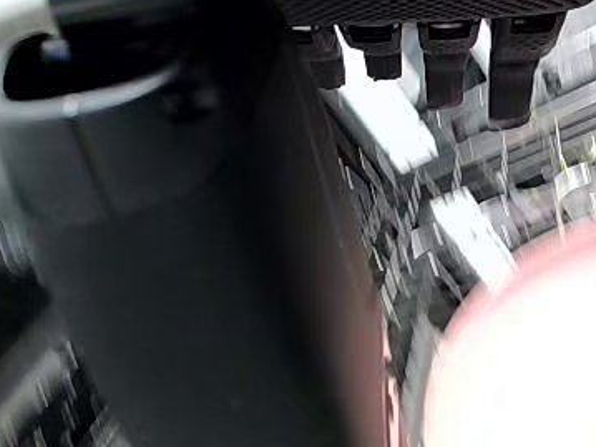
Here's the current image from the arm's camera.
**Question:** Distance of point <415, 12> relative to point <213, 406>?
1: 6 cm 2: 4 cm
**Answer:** 1

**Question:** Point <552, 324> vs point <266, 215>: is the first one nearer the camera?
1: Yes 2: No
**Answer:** 2

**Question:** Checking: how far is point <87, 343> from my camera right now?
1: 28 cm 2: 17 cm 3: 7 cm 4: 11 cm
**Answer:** 3

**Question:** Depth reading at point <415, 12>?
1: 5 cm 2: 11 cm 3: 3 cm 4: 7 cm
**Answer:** 4

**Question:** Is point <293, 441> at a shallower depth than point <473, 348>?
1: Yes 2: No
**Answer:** 1

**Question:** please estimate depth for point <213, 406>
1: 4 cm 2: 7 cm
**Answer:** 2

